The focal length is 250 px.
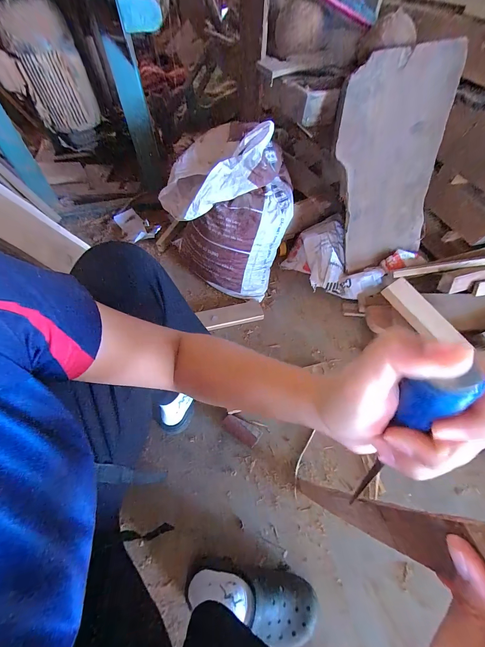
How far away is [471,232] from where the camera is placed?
0.80 metres

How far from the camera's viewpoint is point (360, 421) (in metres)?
0.14

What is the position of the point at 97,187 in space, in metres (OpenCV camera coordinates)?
(-0.662, -0.623, 1.152)

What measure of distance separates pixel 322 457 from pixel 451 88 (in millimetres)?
943

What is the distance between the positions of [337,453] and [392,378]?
2.033 feet

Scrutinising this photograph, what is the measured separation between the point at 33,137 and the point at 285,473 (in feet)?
6.43

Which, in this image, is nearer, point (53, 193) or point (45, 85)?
point (45, 85)

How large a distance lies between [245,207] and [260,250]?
5.50 inches

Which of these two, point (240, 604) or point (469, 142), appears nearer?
point (240, 604)

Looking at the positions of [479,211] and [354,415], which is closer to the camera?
[354,415]

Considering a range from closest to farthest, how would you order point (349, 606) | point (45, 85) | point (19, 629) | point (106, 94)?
point (19, 629) < point (349, 606) < point (45, 85) < point (106, 94)

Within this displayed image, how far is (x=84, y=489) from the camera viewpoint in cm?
23.3

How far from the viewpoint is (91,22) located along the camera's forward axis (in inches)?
29.93

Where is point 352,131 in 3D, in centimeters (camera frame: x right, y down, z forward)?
(27.1, -47.4, 61.6)

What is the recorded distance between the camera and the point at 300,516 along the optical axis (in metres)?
0.58

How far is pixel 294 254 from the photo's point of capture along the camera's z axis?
3.150ft

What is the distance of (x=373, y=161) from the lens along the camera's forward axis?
26.60 inches

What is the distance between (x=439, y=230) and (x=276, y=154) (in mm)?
628

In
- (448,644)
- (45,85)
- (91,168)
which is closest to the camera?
(448,644)

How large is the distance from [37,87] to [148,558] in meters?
1.39

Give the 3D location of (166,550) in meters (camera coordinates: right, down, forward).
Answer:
(-0.166, 0.491, 0.550)

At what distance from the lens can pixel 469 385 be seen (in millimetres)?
108

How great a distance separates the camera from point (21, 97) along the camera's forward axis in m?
0.86
